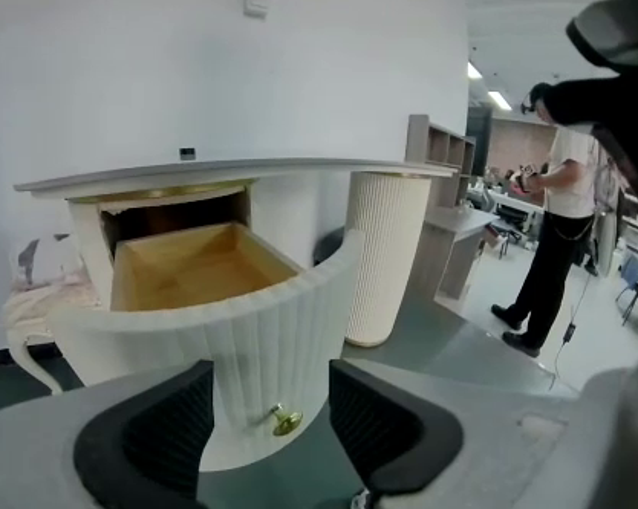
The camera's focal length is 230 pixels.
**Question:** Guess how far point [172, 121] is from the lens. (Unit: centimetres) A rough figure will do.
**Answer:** About 60 centimetres from the camera.

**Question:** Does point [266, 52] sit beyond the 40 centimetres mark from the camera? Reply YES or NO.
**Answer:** YES.

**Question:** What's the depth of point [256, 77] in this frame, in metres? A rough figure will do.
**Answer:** 0.71 metres or so.

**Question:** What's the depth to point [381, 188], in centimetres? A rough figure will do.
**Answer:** The depth is 73 centimetres.

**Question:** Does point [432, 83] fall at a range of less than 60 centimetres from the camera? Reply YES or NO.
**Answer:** NO.

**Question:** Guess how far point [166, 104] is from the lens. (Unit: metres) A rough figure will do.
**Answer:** Close to 0.57 metres.

